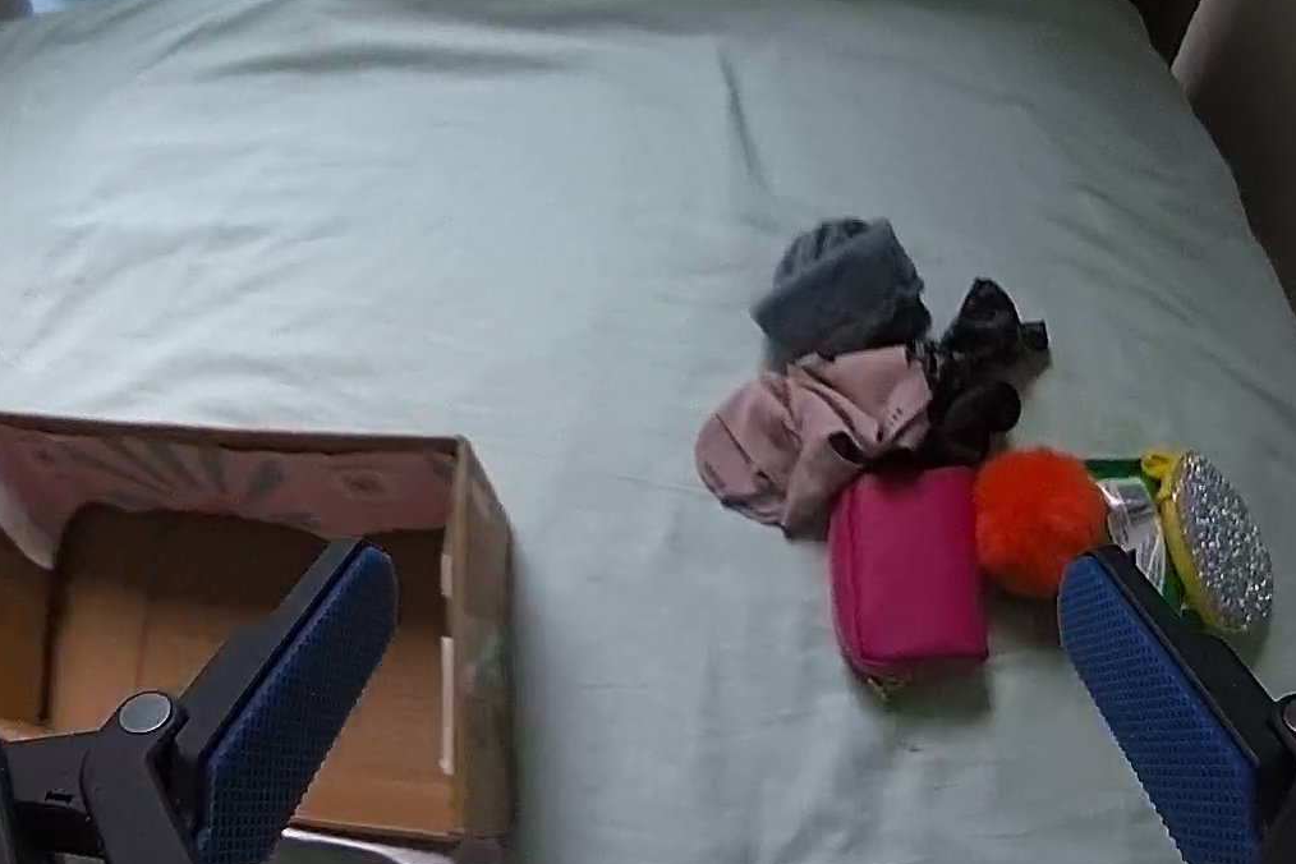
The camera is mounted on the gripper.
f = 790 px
**Question:** How should the brown cardboard box @ column 108, row 554 be displaced, using the camera's left/right, up/down and forward/back directions, so that it sits where the orange fluffy pompom @ column 1038, row 508 is?
**Answer:** right: 475 mm, up: 49 mm, back: 13 mm

**Question:** The pink garment @ column 796, row 432 is the target. Which way does the orange fluffy pompom @ column 1038, row 508 have to move in the image to reach it, right or left?
**Answer:** left

**Question:** So if the brown cardboard box @ column 108, row 554 were to go to where the magenta pebbled-leather pouch @ column 904, row 547 is, what's that move in the camera's left/right, up/down and forward/back?
**Answer:** right: 418 mm, up: 33 mm, back: 4 mm

